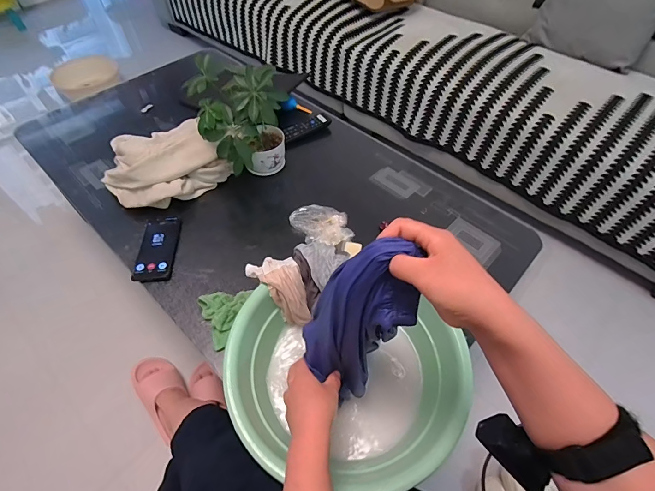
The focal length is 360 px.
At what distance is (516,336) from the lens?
27.6 cm

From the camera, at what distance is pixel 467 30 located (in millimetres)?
1315

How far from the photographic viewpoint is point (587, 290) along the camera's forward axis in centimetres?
145.7

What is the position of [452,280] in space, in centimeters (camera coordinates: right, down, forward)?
(10.1, 2.9, 28.8)

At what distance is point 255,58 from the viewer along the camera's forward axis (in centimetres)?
173.3

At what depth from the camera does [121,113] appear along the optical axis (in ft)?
3.416

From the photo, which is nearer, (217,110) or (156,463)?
(217,110)

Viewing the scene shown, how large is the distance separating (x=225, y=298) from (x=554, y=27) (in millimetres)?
1414

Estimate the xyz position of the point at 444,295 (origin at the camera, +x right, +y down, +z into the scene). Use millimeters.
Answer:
(95, 41, 290)

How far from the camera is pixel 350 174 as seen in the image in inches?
42.29

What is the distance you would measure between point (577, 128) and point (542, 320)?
3.081 feet

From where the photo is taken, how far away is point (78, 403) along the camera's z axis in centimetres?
101.4

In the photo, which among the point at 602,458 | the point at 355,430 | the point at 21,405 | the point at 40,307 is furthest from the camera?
the point at 40,307

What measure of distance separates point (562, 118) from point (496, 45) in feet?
1.371

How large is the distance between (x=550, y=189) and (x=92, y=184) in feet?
4.471

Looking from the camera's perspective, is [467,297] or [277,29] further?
[277,29]

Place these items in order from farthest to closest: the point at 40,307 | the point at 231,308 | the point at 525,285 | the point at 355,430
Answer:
the point at 525,285, the point at 40,307, the point at 231,308, the point at 355,430

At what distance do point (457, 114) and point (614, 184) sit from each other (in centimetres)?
51.7

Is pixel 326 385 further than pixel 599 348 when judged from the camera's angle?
No

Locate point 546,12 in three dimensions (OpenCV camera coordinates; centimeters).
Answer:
(75.9, -80.8, 123.6)

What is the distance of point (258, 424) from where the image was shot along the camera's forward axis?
486mm

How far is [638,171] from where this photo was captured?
1007 mm

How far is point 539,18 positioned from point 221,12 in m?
1.420
